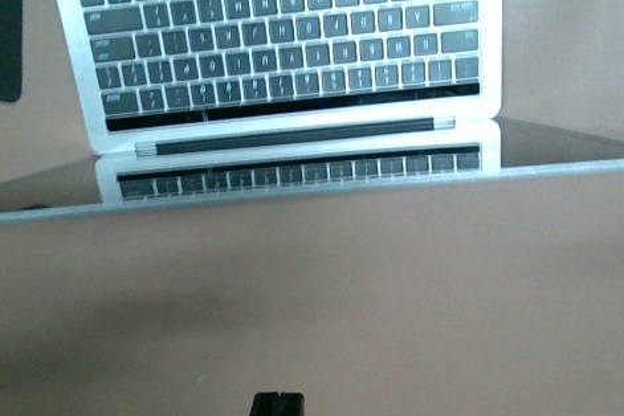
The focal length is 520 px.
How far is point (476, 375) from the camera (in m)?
0.442
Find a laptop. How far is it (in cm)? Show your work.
Pixel: (261, 48)
Opposite edges: (69, 54), (500, 54)
Size in pixels = 500 - 69 = 431 px
True size ~ 30.4 cm
Distance = focal length * true size / size in pixels = 520 * 30.4 / 431 = 36.7 cm
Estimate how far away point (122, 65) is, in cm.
36.3
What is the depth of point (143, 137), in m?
0.379
